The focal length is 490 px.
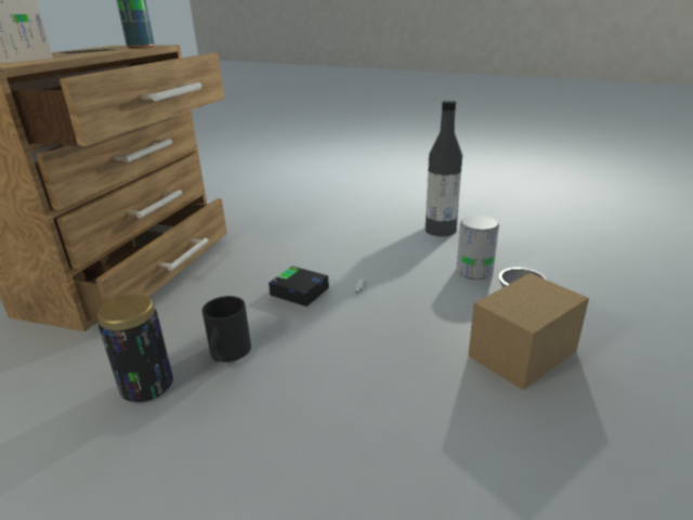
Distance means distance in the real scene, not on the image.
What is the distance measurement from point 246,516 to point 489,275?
25.16 inches

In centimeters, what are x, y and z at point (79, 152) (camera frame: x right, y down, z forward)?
(-42.9, -17.3, 78.2)

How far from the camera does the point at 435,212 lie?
1128mm

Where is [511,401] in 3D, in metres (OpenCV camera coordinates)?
(0.227, 0.195, 0.671)

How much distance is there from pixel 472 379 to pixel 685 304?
458mm

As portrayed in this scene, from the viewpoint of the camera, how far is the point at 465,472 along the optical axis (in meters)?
0.571

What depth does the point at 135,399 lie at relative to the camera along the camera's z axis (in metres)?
0.680

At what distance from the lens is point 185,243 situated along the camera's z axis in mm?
1015

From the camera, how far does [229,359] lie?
76.1cm

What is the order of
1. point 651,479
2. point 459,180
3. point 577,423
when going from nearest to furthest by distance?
point 651,479 < point 577,423 < point 459,180

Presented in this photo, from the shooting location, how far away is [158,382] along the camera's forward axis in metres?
0.685

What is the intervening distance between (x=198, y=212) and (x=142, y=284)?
0.221 m

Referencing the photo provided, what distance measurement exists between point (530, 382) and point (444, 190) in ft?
1.721

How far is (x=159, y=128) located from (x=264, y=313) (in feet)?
1.399

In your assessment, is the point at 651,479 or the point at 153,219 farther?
the point at 153,219

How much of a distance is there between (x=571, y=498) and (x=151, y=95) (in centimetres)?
80.3

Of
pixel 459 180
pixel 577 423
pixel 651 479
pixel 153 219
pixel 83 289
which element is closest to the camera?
pixel 651 479

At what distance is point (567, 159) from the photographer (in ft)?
5.482

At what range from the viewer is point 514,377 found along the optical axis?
0.693 metres

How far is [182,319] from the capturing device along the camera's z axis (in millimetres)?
875

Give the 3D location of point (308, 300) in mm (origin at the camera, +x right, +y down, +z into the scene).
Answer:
(-71, 75, 895)

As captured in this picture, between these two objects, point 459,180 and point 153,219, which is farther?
point 459,180
